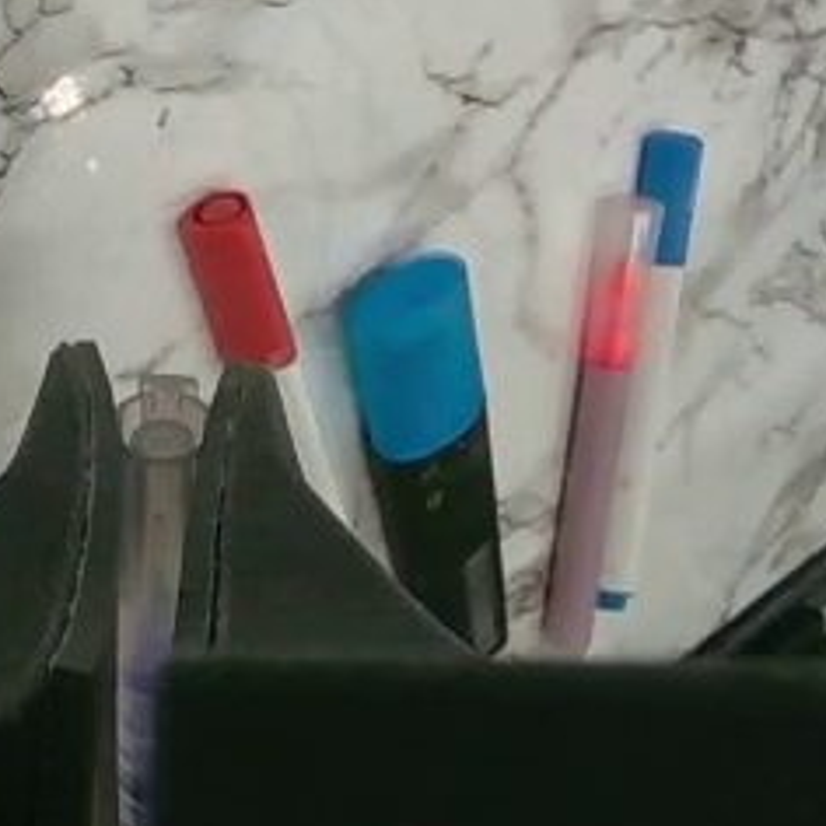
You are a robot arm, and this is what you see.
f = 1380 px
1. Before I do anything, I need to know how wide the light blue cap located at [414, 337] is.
2.5cm.
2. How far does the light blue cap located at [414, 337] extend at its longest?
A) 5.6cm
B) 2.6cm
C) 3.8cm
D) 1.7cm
C
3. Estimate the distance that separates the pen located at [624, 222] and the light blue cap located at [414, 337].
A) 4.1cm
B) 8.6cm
B
